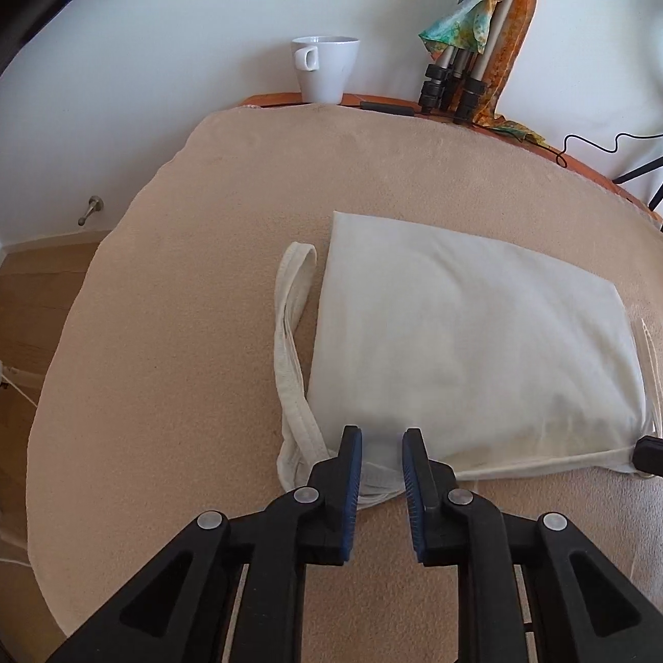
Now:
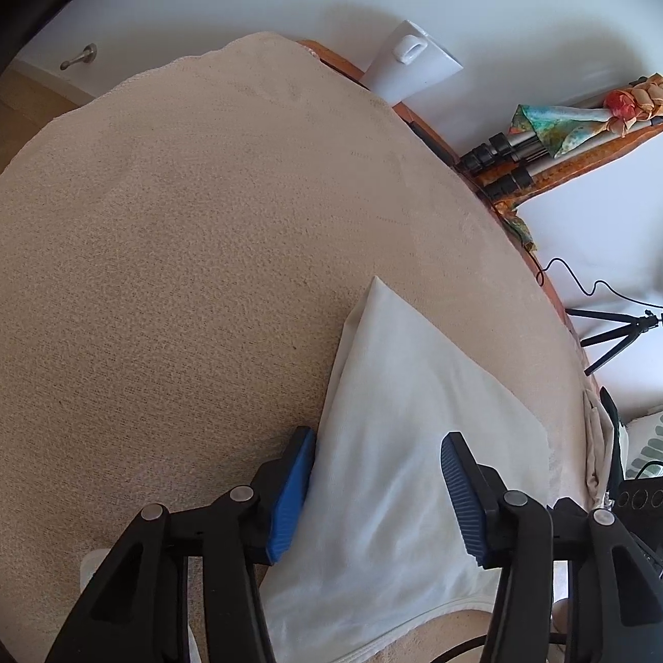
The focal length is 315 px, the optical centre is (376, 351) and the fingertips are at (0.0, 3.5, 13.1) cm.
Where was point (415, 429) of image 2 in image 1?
[416, 302]
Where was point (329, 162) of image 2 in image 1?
[291, 167]
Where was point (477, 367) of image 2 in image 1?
[471, 237]
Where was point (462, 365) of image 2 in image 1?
[448, 239]
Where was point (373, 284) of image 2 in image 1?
[333, 218]
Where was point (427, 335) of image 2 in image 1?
[400, 229]
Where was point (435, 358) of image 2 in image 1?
[415, 242]
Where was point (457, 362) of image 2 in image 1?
[441, 238]
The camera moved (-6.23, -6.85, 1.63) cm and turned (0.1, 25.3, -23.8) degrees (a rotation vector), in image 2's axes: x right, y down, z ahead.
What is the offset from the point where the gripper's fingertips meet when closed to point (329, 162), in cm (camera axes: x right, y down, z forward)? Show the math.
Match in image 1: (291, 167)
Lens distortion: significant, but it mostly cancels in the depth
With the camera's turn undone = (291, 167) rotated by (-0.1, -25.3, 23.8) degrees = (224, 80)
Parallax in x = 224 − 329 = -105 px
Pixels from centre = 224 − 376 = -152 px
Depth = (focal length × move right − pixels from centre × move ahead) ÷ parallax = (315 × (-6.23) − (-152) × 1.63) ÷ (-105) = (-1962.45 − (-247.76)) ÷ (-105) = -1714.69 ÷ (-105) = 16.3 cm
Right of the camera ≈ -2.8 cm
Down from the camera ≈ -11.4 cm
Offset = (right, down, depth) − fingertips = (-2.8, -11.4, 16.3) − (0.0, 3.5, 13.1) = (-2.8, -14.9, 3.2) cm
If I closed now, would that point be between the fingertips? no
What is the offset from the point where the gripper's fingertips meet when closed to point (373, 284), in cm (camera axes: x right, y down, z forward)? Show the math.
Match in image 1: (333, 218)
Lens distortion: small
With the camera's turn undone = (333, 218) rotated by (-0.1, -25.3, 23.8) degrees = (247, 164)
Parallax in x = 247 − 373 = -126 px
Pixels from centre = 247 − 376 = -129 px
Depth = (focal length × move right − pixels from centre × move ahead) ÷ parallax = (315 × (-6.23) − (-129) × 1.63) ÷ (-126) = (-1962.45 − (-210.27)) ÷ (-126) = -1752.18 ÷ (-126) = 13.9 cm
Right of the camera = (x − centre x) × depth ÷ focal length = (373 − 376) × 13.9 ÷ 315 = -0.1 cm
Down from the camera = (y − centre y) × depth ÷ focal length = (284 − 351) × 13.9 ÷ 315 = -3.0 cm
Offset = (right, down, depth) − fingertips = (-0.1, -3.0, 13.9) − (0.0, 3.5, 13.1) = (-0.1, -6.5, 0.8) cm
If I closed now, would that point be between the fingertips? no
